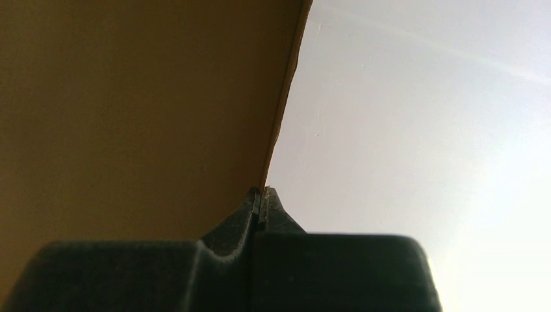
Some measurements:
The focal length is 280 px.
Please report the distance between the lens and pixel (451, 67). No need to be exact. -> 57 centimetres
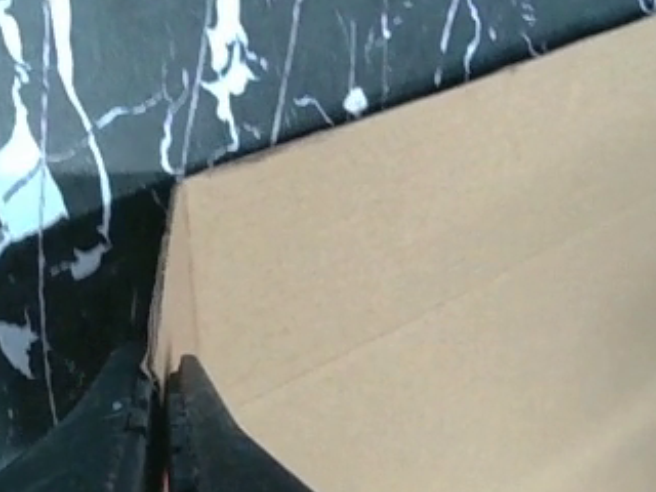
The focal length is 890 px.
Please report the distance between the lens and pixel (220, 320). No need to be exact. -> 19 centimetres
